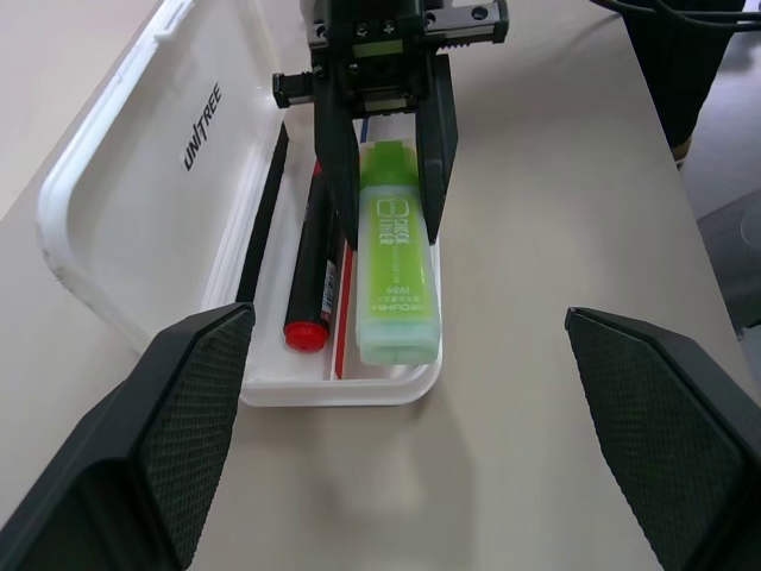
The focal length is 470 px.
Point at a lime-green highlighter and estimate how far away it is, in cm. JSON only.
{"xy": [397, 300], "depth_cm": 14.2}
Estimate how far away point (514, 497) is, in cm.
15.2
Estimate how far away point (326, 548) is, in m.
0.152
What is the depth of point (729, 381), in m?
0.067
